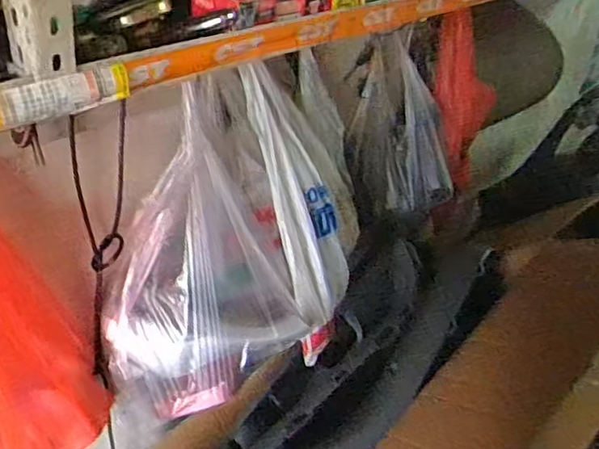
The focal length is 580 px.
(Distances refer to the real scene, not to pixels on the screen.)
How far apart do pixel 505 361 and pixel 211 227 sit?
441 mm

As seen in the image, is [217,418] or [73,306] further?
[217,418]

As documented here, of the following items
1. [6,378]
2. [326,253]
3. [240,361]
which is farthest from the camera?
[326,253]

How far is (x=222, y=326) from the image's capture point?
0.79 m

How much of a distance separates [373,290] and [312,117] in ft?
1.26

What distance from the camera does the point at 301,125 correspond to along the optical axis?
2.692 ft

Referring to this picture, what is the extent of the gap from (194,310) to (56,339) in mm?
169

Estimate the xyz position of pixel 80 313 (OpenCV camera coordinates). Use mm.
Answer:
(-285, 116, 760)

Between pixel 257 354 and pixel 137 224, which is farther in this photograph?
pixel 257 354

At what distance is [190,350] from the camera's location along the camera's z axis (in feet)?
2.54

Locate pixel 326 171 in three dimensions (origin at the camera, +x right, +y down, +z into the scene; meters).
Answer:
(0.040, -0.080, 0.885)

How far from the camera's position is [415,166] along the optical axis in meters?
1.09

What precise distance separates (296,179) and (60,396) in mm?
409

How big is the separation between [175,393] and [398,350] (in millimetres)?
345

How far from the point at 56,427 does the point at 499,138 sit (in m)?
1.42

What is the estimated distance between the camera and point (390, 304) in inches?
43.04

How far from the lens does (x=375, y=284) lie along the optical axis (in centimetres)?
109.9

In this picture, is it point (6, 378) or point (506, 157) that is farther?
point (506, 157)

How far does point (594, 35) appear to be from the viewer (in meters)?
2.14

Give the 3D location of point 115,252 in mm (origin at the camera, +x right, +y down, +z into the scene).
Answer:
(-234, 35, 744)

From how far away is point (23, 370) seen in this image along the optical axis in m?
0.66

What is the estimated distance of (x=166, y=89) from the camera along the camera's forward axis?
0.70 m

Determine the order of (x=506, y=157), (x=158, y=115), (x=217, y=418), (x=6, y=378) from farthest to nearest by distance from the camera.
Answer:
1. (x=506, y=157)
2. (x=217, y=418)
3. (x=158, y=115)
4. (x=6, y=378)
